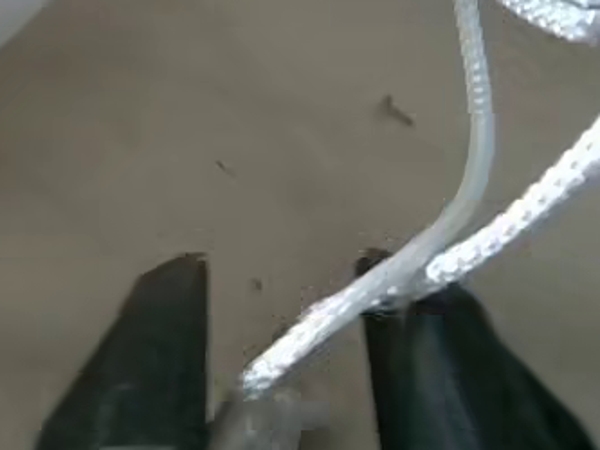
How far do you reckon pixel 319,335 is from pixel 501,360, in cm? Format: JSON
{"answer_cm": 2.0}
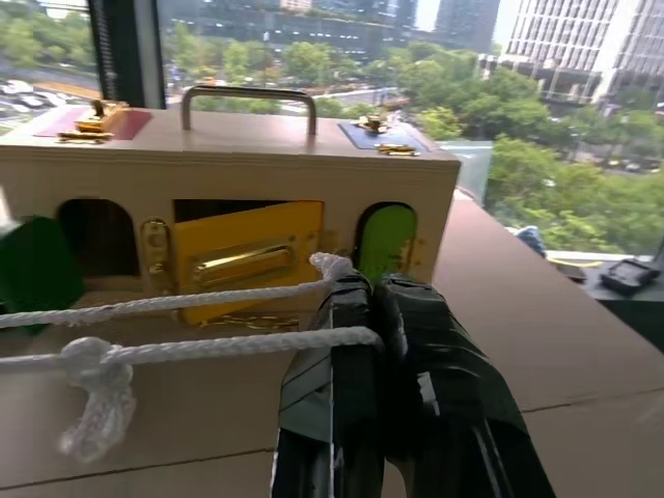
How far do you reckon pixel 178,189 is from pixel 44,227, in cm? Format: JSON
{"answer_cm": 8.5}
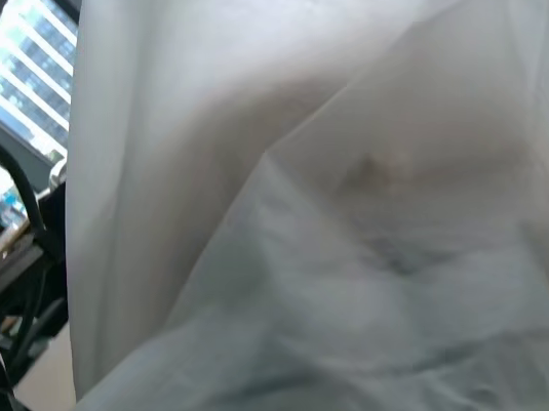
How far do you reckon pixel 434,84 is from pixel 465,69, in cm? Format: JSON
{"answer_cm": 1.1}
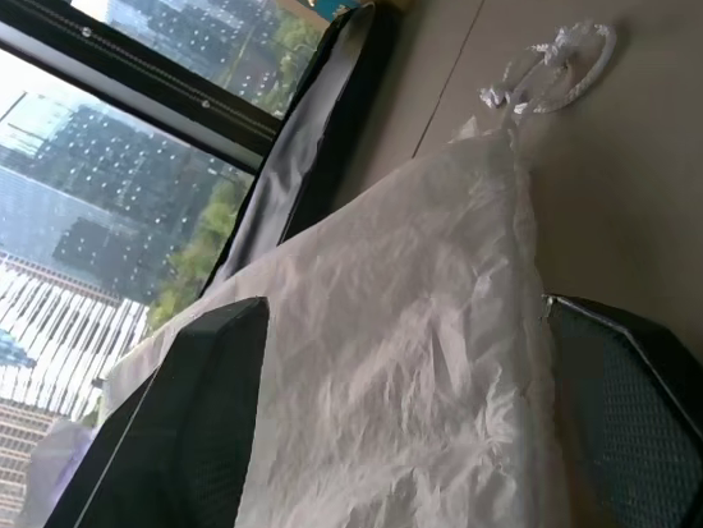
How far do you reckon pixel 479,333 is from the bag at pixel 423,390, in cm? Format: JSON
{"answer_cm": 2.1}
